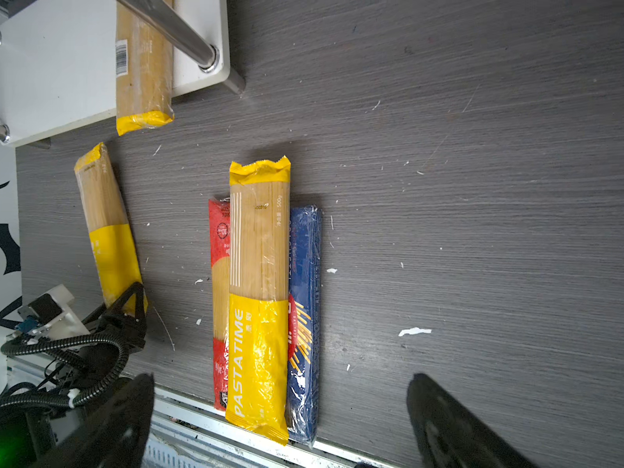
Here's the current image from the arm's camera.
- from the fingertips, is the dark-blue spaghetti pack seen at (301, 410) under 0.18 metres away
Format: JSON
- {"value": false}
